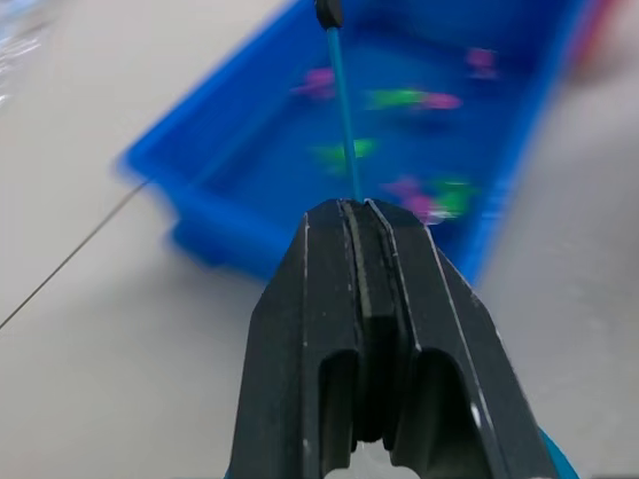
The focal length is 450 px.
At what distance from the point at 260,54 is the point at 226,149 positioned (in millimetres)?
65

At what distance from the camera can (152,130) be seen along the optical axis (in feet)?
0.85

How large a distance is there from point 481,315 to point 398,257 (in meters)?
0.01

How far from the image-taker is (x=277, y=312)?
6.2 cm

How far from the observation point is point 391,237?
70 mm

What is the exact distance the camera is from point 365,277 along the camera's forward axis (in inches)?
2.54

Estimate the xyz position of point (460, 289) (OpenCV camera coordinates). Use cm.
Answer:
(2.0, 0.7, 6.4)

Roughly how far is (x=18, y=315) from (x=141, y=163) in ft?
0.41

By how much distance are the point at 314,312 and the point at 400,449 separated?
25mm

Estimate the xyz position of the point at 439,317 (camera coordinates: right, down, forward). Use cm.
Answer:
(1.6, 1.1, 6.0)

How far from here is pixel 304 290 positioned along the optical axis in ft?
0.21

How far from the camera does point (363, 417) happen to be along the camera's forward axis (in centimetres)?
6.5

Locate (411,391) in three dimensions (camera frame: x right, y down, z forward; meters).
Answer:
(0.012, 0.021, 0.061)

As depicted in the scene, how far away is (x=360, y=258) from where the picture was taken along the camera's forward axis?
0.07 metres

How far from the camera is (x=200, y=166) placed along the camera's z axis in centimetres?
28.9

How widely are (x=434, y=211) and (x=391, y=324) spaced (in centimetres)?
21.7

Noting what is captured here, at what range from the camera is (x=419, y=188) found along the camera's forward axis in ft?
0.92

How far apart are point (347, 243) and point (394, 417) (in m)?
0.03
